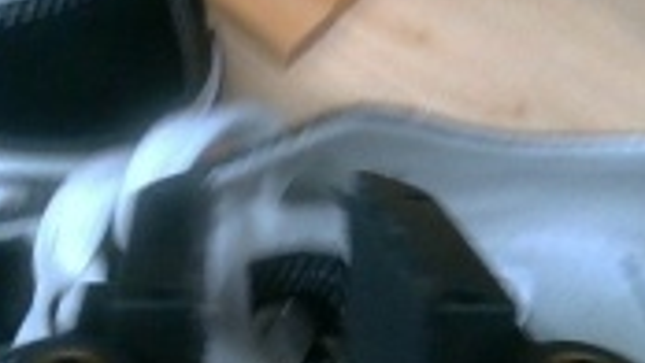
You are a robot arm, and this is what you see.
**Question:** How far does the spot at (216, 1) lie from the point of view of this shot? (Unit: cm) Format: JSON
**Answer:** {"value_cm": 22.3}

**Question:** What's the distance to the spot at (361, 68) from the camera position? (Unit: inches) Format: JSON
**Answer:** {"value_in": 8.9}

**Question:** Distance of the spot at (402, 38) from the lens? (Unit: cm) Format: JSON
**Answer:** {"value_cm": 23.3}

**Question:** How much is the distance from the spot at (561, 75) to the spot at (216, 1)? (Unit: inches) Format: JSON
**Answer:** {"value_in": 3.8}

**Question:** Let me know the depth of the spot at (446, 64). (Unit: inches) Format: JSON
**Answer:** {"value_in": 9.1}

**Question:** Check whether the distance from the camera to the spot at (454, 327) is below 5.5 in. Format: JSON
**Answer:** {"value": true}

